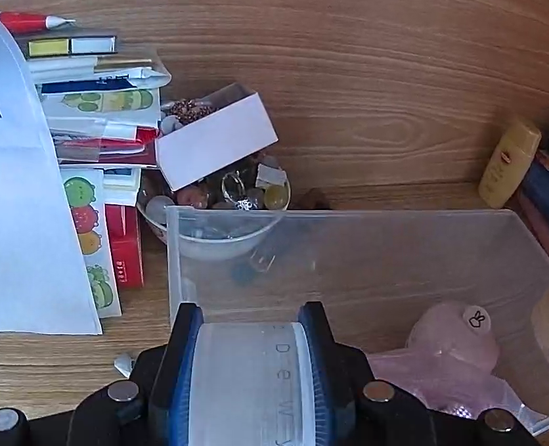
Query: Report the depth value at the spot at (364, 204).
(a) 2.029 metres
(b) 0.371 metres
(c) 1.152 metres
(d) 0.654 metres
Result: b
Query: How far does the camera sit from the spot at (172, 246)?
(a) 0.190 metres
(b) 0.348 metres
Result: a
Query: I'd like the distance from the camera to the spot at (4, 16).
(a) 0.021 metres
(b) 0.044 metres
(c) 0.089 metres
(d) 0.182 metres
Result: d
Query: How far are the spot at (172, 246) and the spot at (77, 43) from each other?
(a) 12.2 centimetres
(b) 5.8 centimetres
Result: a
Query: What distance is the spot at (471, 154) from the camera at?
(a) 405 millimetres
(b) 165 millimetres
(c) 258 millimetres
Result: a
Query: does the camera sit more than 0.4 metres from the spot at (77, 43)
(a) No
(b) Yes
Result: a
